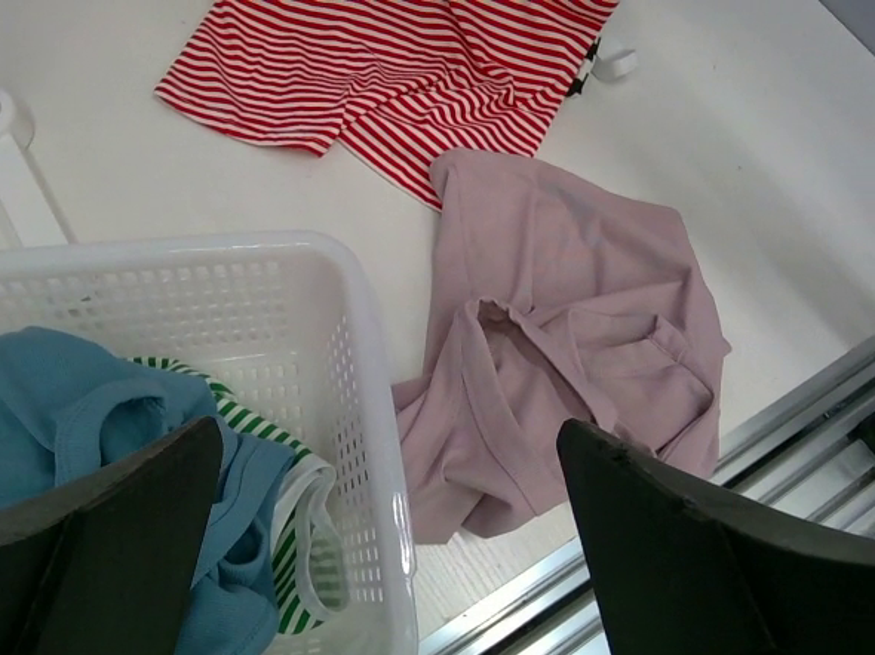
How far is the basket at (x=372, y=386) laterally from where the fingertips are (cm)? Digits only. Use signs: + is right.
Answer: -1.5
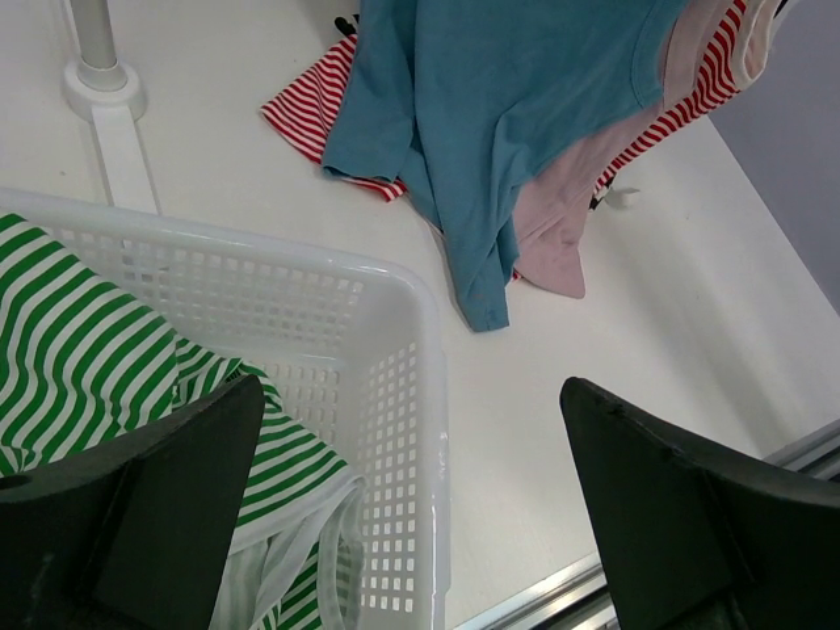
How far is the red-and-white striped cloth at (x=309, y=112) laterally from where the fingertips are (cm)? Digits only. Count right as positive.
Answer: -11.4
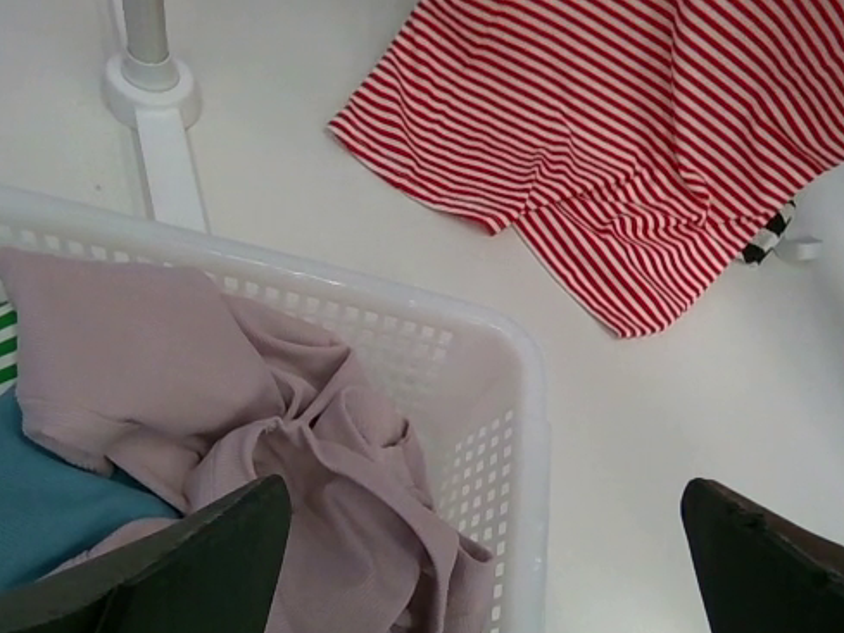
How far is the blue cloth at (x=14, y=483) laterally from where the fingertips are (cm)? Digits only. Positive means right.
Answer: -17.9
